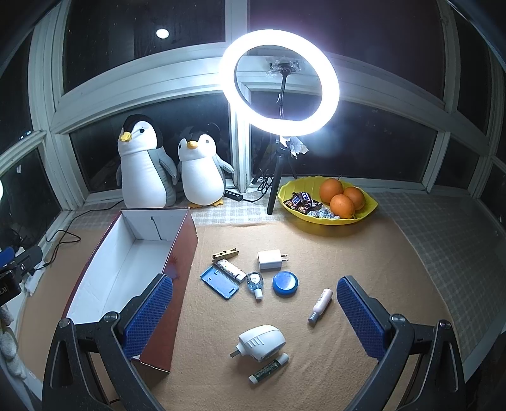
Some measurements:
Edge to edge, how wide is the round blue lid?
0.049 m
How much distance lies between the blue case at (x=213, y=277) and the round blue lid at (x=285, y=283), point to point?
0.144 m
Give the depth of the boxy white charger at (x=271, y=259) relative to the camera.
0.395 m
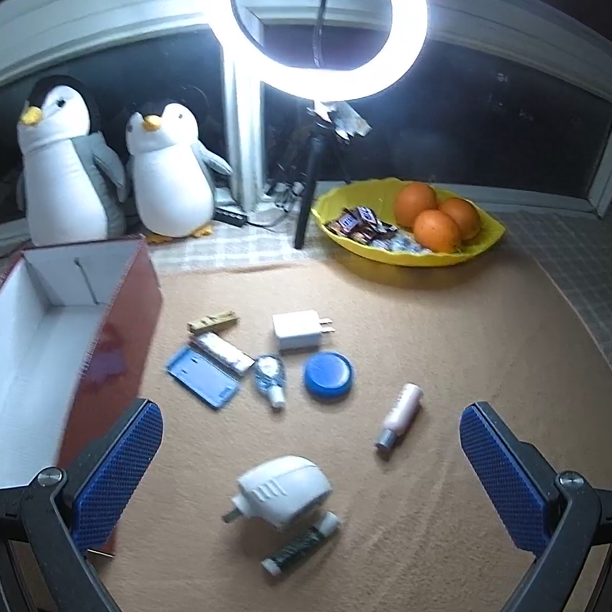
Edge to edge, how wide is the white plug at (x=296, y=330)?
0.040 m
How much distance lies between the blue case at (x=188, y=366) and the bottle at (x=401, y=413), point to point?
0.221 m
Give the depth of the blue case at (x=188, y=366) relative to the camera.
0.355 m
